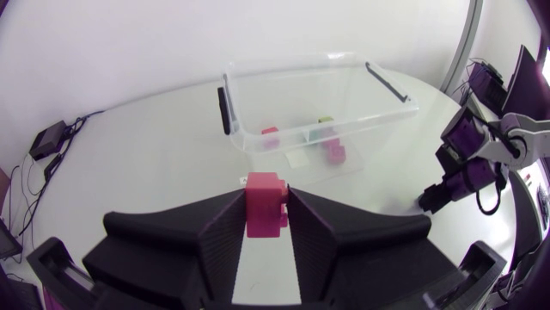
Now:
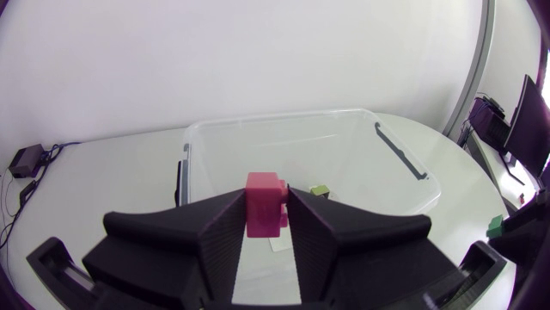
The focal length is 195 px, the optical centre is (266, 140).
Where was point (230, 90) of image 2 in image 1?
[243, 49]
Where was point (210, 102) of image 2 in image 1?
[226, 59]
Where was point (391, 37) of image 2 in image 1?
[384, 0]
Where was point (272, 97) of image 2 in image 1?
[280, 53]
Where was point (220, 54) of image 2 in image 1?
[233, 18]
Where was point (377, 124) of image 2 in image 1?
[367, 63]
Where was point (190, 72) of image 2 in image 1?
[207, 35]
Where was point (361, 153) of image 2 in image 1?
[357, 88]
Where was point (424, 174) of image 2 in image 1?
[406, 96]
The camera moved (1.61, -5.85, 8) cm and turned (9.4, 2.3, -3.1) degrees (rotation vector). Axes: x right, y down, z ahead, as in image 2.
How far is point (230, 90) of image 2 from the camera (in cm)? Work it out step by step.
Same point in image 1: (243, 49)
Lens distortion: too large to triangulate
Estimated depth ≈ 50.5 cm
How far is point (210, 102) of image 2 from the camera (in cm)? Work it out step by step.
Same point in image 1: (226, 59)
Lens distortion: too large to triangulate
Estimated depth ≈ 50.8 cm
